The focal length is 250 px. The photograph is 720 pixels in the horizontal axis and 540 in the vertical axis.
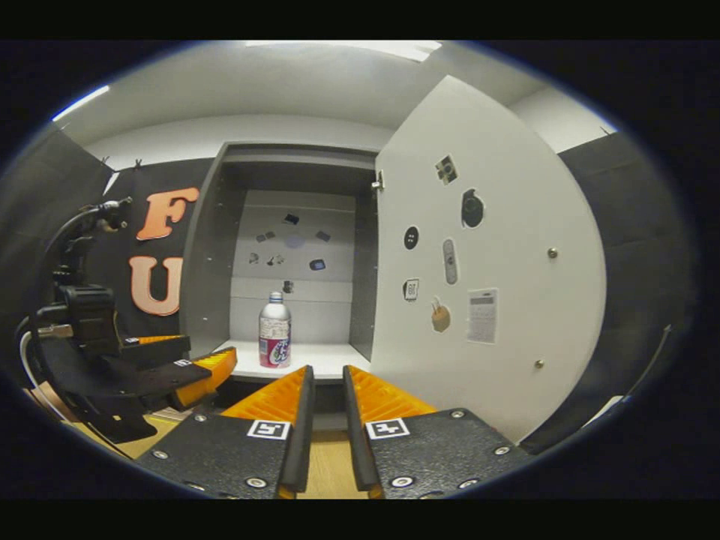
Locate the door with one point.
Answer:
(489, 262)

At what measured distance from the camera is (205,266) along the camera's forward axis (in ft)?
1.433

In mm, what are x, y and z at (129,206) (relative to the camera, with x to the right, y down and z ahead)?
(-1062, -362, 688)

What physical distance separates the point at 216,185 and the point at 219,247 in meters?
0.181

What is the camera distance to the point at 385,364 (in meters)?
0.400

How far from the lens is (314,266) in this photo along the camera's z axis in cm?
74.8

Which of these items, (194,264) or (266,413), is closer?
(266,413)

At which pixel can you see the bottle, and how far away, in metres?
(274, 334), 0.435 metres

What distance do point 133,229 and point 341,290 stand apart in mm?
974

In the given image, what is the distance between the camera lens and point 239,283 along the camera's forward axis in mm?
671

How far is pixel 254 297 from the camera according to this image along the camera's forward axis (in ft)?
2.225

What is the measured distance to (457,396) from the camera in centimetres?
21.5

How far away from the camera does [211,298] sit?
480 millimetres

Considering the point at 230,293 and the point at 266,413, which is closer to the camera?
the point at 266,413

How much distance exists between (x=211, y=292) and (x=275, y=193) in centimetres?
45.9

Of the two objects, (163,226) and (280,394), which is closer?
(280,394)

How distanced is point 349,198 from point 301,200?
17.0cm

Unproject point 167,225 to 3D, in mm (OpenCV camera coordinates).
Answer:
(-799, -226, 751)

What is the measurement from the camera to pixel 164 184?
2.552 feet
